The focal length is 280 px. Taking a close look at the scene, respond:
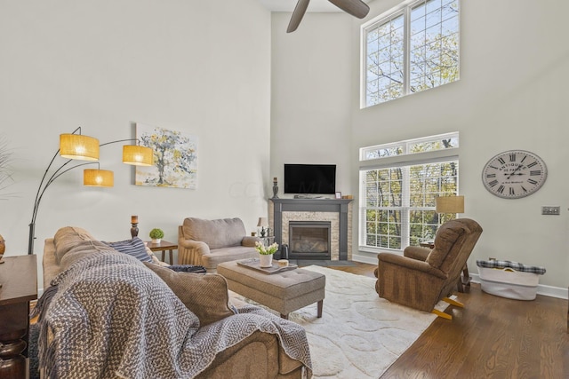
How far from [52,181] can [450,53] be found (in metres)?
6.28

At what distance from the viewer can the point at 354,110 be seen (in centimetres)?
593

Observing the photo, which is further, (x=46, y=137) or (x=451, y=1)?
(x=451, y=1)

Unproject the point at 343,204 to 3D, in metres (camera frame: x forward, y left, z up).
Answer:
(5.73, -1.22, -0.31)

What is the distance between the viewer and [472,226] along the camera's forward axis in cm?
284

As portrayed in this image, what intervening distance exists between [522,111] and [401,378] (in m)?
4.04

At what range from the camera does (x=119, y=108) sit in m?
3.95

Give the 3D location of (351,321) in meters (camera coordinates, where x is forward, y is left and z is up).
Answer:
(2.71, -0.66, -1.30)

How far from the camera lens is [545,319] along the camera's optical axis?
2812mm

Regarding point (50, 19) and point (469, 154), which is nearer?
point (50, 19)

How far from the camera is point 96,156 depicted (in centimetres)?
295

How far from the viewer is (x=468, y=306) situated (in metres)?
3.16

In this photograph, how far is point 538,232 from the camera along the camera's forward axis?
3717 millimetres

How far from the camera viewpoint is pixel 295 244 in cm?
586

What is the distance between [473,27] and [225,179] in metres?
4.86

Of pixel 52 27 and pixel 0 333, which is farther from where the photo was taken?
pixel 52 27

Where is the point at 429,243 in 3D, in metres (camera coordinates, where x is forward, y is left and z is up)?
(4.19, -2.20, -0.82)

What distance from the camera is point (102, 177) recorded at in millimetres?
3375

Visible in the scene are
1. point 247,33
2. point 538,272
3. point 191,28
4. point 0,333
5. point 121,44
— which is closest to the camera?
point 0,333

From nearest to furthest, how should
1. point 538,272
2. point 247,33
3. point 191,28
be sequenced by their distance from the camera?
point 538,272
point 191,28
point 247,33

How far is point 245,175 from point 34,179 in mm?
3174

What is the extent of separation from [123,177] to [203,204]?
134 centimetres

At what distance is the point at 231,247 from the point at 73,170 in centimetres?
241
